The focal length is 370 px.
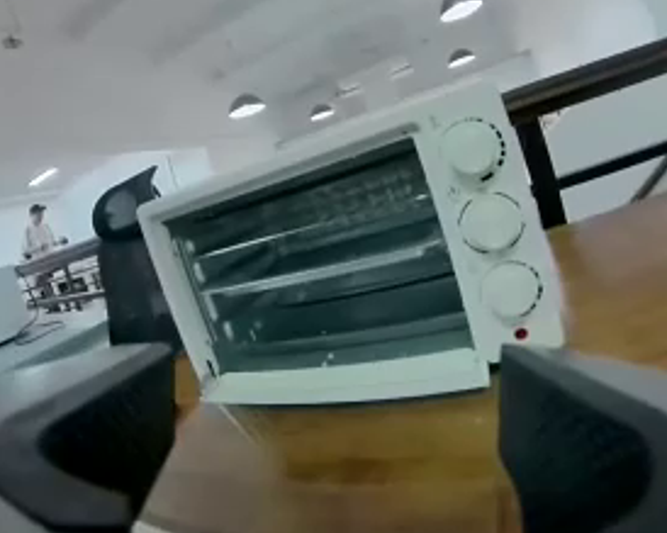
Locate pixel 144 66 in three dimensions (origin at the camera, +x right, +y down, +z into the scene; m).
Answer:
(-2.738, -2.725, 4.328)

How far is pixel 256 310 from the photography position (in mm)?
532

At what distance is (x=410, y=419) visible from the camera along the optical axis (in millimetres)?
331

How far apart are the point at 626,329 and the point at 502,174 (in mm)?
209

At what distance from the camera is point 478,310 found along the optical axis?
320 millimetres

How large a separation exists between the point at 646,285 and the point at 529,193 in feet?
0.766

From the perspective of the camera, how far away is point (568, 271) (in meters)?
0.473

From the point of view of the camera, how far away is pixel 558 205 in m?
0.726

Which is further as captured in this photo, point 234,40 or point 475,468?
point 234,40

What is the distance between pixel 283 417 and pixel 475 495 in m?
0.218

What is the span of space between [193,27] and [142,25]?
670 mm

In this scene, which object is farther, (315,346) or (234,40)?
(234,40)

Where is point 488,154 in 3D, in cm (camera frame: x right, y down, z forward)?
(11.9, -8.1, 25.9)

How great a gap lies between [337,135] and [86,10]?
4.527 meters

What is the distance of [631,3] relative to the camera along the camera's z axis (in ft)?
7.246

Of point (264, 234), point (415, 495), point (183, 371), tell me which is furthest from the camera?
point (183, 371)

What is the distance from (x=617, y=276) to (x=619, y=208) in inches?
11.18

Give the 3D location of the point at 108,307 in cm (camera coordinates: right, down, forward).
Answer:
(-69.6, 15.7, 106.7)

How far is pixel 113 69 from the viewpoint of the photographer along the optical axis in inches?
155.16

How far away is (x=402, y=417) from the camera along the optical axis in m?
0.338

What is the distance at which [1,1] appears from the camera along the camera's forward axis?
82.59 inches

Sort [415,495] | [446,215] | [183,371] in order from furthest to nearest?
1. [183,371]
2. [446,215]
3. [415,495]
